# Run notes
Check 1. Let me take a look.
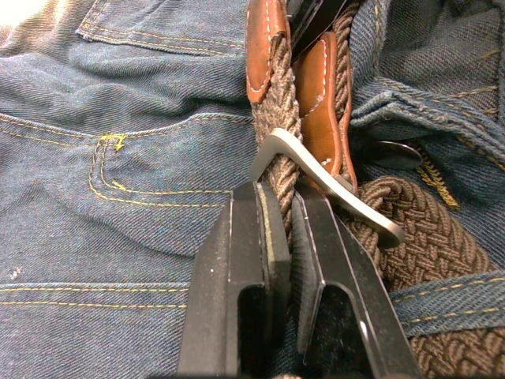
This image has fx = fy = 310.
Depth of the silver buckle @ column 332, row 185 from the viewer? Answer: 8cm
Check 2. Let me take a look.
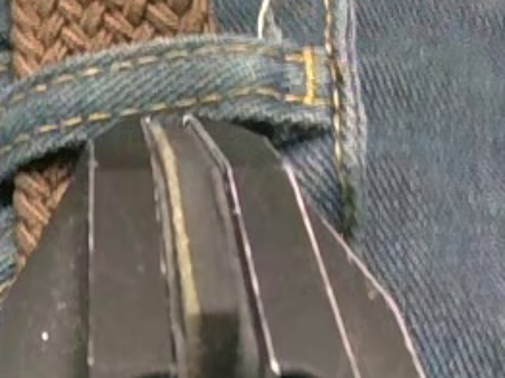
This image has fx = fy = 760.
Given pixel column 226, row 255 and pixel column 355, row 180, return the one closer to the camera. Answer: Pixel column 226, row 255
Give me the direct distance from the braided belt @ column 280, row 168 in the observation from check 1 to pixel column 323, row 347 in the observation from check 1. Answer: 4cm
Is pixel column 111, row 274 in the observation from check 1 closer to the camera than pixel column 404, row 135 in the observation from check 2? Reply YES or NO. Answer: NO
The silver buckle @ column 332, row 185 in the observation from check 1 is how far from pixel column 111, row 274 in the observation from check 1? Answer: 10cm
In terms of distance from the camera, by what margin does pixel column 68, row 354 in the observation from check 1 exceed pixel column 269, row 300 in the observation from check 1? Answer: 6cm
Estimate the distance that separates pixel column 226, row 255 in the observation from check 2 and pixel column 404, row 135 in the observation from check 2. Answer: 5cm
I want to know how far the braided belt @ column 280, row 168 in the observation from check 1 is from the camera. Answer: 9cm
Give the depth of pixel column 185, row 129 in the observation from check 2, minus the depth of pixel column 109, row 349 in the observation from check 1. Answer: -3cm
